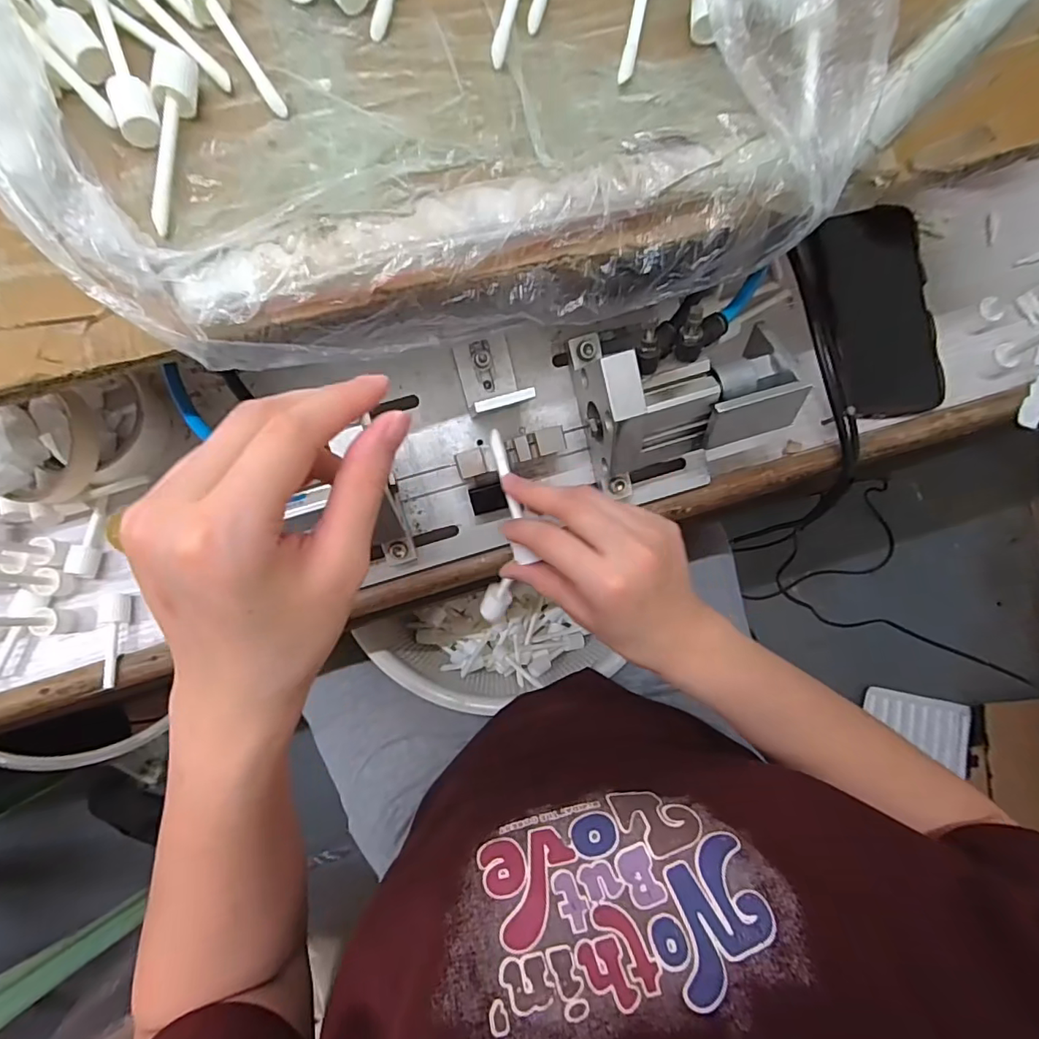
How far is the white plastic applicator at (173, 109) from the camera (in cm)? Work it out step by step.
Edge pixels: (165, 43), (163, 239)
True size ≈ 9.3 cm
Apparent size = sqrt((165 - 163)^2 + (239 - 43)^2) = 196 px
Focal length ≈ 530 px
Distance from the camera = focal length * true size / apparent size = 530 * 9.3 / 196 = 25.1 cm
